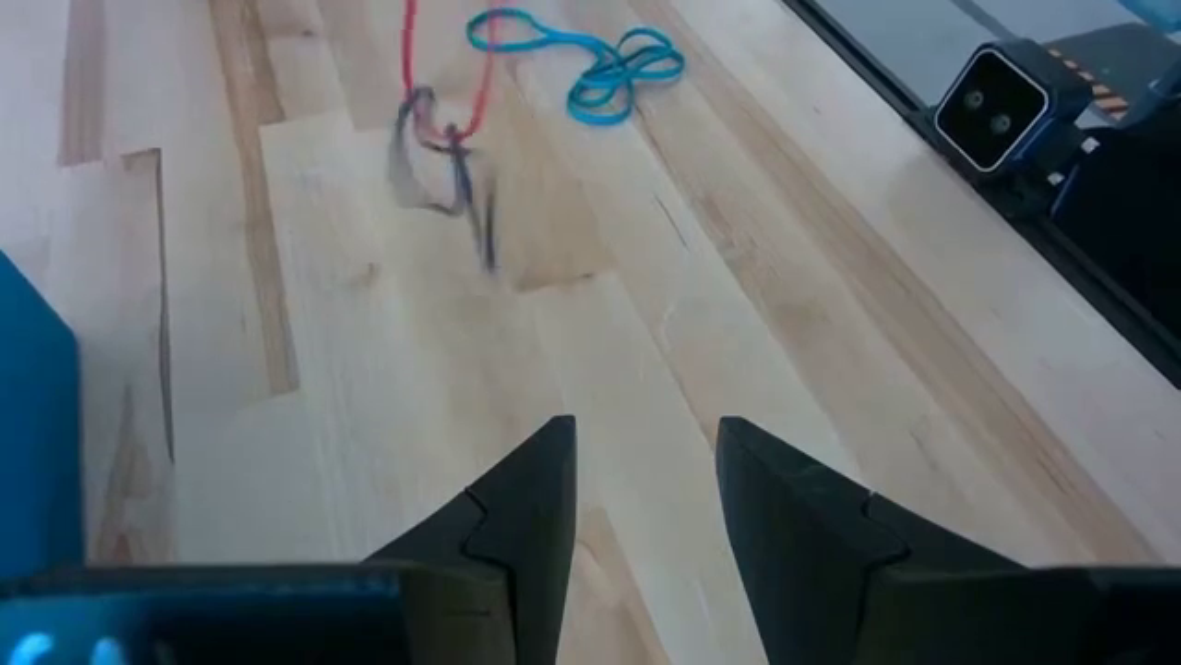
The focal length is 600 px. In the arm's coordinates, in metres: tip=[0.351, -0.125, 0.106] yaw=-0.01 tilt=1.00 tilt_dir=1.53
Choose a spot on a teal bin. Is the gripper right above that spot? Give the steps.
Teal bin: at (39, 348)
Where the gripper would land: (614, 589)
Gap right in the image ≈ -0.192 m
Gap up in the image ≈ 0.065 m
Image right, in the arm's axes = (cos(yaw), sin(yaw)) = (cos(-0.01), sin(-0.01)) = (1.000, -0.010)
Image up, in the arm's axes = (-sin(yaw), cos(yaw)) = (0.010, 1.000)
Move = gap right × image right + gap up × image up = -0.192 × (1.000, -0.010) + 0.065 × (0.010, 1.000) = (-0.191, 0.067) m
New position = tip + move = (0.351, -0.125) + (-0.191, 0.067) = (0.160, -0.058) m
Length of the move = √((-0.191)² + 0.067²) = 0.202 m
Lined up (within 0.02 m)? 0.202 ≥ 0.02, so no
